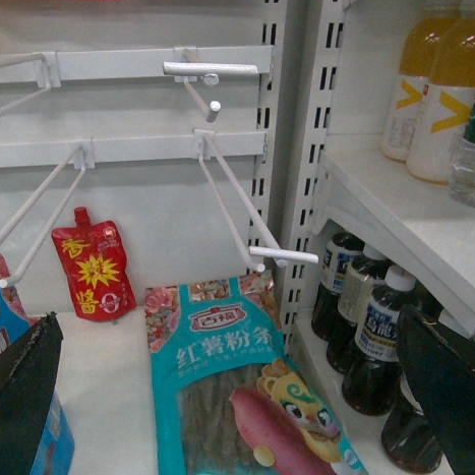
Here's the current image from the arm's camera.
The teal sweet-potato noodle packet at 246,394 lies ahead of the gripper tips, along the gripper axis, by 22.2 centimeters.
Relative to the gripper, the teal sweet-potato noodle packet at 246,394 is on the right.
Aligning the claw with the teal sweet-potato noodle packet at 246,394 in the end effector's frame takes 5.4 centimeters to the right and 29.6 centimeters down.
